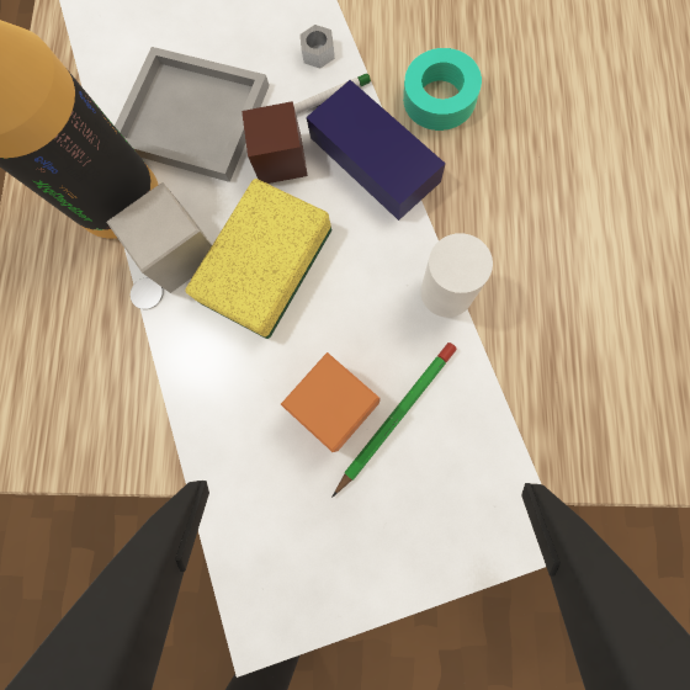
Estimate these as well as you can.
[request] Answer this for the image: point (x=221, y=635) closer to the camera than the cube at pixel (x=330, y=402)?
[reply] no
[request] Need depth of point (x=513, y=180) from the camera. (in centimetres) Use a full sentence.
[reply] The image puts point (x=513, y=180) at a depth of 35.9 centimetres.
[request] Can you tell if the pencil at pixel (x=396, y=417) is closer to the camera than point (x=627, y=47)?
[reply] yes
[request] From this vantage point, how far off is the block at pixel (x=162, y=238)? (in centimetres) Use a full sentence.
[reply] Along the camera's viewing axis, the block at pixel (x=162, y=238) is 31.5 centimetres out.
